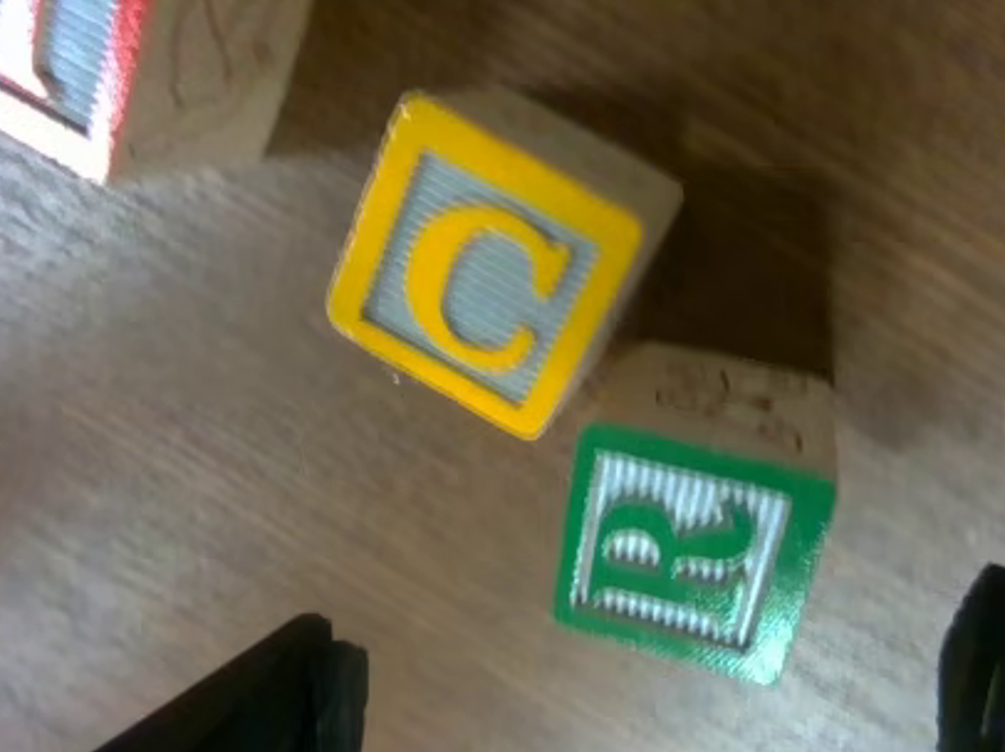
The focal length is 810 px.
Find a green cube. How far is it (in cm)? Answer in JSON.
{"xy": [701, 503], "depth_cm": 9.2}
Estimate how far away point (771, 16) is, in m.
0.101
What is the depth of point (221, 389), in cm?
14.1
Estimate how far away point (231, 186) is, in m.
0.127
